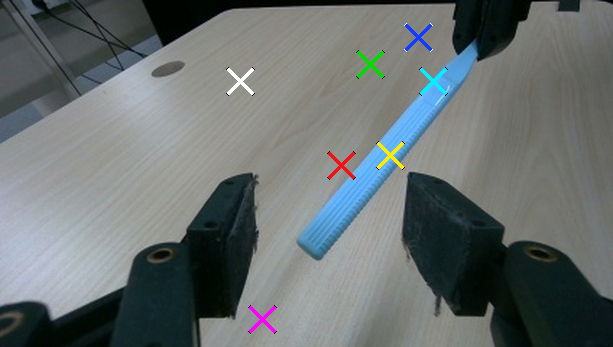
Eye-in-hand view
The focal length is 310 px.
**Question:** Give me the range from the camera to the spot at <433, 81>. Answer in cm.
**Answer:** 15.9 cm

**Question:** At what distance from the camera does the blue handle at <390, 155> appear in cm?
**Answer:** 13.6 cm

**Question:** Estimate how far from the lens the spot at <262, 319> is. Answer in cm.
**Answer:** 17.0 cm

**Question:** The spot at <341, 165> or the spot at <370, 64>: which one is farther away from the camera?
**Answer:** the spot at <370, 64>

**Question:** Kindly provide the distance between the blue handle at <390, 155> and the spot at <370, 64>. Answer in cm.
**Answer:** 25.3 cm

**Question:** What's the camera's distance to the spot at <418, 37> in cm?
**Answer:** 38.9 cm

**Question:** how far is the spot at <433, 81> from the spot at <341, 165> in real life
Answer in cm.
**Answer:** 10.4 cm

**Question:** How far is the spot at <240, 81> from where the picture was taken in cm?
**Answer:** 38.3 cm

